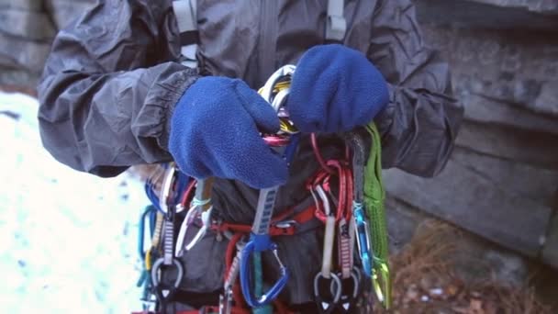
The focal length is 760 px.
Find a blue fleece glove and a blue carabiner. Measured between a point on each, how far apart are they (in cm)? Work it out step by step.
Blue fleece glove: at (226, 133), depth ≈ 92.9 cm
Blue carabiner: at (362, 240), depth ≈ 107.7 cm
Gap in the image plane ≈ 23.3 cm
Depth gap = 107.7 - 92.9 = 14.8 cm
Distance = √(gap in the image plane² + depth gap²) = √(23.3² + 14.8²) = 27.6 cm
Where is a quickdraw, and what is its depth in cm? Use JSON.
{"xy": [268, 205], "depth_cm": 114.6}
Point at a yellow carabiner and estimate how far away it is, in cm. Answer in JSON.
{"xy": [382, 282], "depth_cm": 111.8}
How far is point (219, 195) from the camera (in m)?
1.247
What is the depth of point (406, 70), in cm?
127.5
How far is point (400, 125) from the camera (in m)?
1.174
